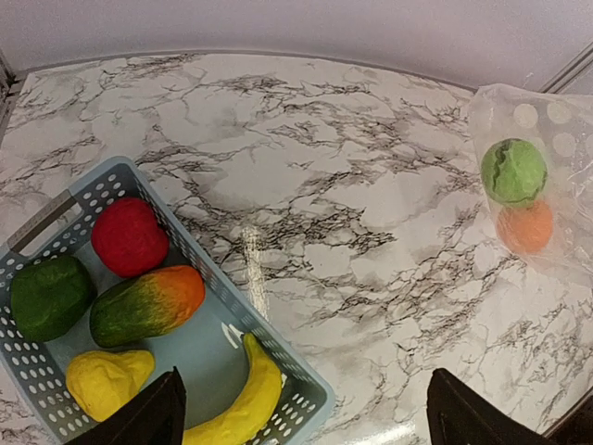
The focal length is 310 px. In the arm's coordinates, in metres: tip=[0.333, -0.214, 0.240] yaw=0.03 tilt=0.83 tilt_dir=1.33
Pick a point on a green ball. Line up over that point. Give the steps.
Green ball: pixel (514, 171)
Going straight down, the gripper lands at: (242, 358)
Gap right in the image ≈ 0.261 m
Gap up in the image ≈ 0.173 m
Image right, in the arm's axes = (cos(yaw), sin(yaw)) = (cos(0.03), sin(0.03)) = (1.000, 0.030)
Image up, in the arm's axes = (-sin(yaw), cos(yaw)) = (-0.030, 1.000)
Move = gap right × image right + gap up × image up = 0.261 × (1.000, 0.030) + 0.173 × (-0.030, 1.000) = (0.256, 0.181) m
Goal = tip + move = (0.333, -0.214) + (0.256, 0.181) = (0.589, -0.033) m
Distance to move = √(0.256² + 0.181²) = 0.314 m
Lined up to begin with (within 0.02 m)? 0.314 ≥ 0.02, so no
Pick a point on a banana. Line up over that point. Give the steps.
Banana: pixel (243, 399)
Going straight down, the gripper lands at: (242, 358)
Gap right in the image ≈ -0.005 m
Gap up in the image ≈ -0.034 m
Image right, in the arm's axes = (cos(yaw), sin(yaw)) = (cos(0.03), sin(0.03)) = (1.000, 0.030)
Image up, in the arm's axes = (-sin(yaw), cos(yaw)) = (-0.030, 1.000)
Move = gap right × image right + gap up × image up = -0.005 × (1.000, 0.030) + (-0.034) × (-0.030, 1.000) = (-0.004, -0.034) m
Goal = tip + move = (0.333, -0.214) + (-0.004, -0.034) = (0.329, -0.248) m
Distance to move = √((-0.004)² + (-0.034)²) = 0.034 m
Lined up to begin with (within 0.02 m)? 0.034 ≥ 0.02, so no
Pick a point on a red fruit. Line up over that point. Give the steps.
Red fruit: pixel (128, 237)
Going straight down, the gripper lands at: (242, 358)
Gap right in the image ≈ -0.111 m
Gap up in the image ≈ 0.096 m
Image right, in the arm's axes = (cos(yaw), sin(yaw)) = (cos(0.03), sin(0.03)) = (1.000, 0.030)
Image up, in the arm's axes = (-sin(yaw), cos(yaw)) = (-0.030, 1.000)
Move = gap right × image right + gap up × image up = -0.111 × (1.000, 0.030) + 0.096 × (-0.030, 1.000) = (-0.114, 0.093) m
Goal = tip + move = (0.333, -0.214) + (-0.114, 0.093) = (0.219, -0.121) m
Distance to move = √((-0.114)² + 0.093²) = 0.147 m
Lined up to begin with (within 0.02 m)? 0.147 ≥ 0.02, so no
